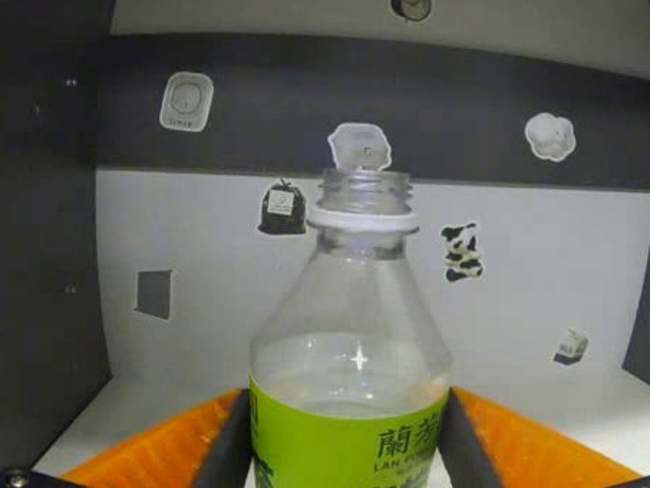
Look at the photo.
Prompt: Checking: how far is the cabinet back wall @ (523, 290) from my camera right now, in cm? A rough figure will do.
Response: That's 35 centimeters.

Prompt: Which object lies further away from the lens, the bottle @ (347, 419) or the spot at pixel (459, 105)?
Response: The spot at pixel (459, 105), it's more distant.

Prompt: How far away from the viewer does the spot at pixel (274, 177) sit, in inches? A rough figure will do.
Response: Roughly 12 inches.

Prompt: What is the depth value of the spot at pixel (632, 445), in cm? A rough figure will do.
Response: Somewhere near 26 centimeters.

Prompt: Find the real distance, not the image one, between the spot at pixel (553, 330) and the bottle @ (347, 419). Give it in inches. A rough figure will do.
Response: Just about 13 inches.

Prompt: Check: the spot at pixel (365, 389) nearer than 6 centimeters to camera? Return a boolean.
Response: False

